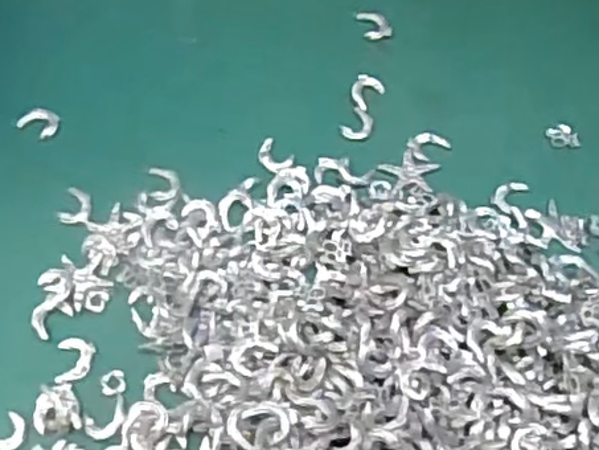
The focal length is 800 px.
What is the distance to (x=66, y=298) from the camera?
0.345m

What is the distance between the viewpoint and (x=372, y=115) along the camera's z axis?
1.311 feet

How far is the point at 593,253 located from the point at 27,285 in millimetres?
255

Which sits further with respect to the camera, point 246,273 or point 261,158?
point 261,158

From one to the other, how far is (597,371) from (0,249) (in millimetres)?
260

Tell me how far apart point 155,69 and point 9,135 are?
78 millimetres

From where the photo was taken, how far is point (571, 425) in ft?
1.004

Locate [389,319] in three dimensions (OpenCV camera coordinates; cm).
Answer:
(3.7, 3.9, 32.9)

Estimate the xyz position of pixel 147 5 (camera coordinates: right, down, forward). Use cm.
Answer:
(-8.1, -11.7, 42.3)

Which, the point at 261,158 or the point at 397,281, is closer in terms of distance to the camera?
the point at 397,281

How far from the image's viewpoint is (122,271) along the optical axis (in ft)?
1.151

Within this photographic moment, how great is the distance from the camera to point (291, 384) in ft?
1.051

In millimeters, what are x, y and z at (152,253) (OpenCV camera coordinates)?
(-65, 13, 353)

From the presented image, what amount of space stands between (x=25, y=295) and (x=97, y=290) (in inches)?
1.20

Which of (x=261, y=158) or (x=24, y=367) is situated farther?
(x=261, y=158)

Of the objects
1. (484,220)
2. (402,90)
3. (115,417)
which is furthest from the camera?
(402,90)

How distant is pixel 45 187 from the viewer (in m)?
0.373

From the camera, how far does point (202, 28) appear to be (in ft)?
1.374

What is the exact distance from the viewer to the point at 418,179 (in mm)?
381

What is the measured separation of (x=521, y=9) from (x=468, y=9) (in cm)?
3.0

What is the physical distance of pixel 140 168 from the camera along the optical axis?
37.9 cm

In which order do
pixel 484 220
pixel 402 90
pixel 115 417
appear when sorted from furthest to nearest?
pixel 402 90 → pixel 484 220 → pixel 115 417

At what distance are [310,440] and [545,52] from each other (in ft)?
0.804
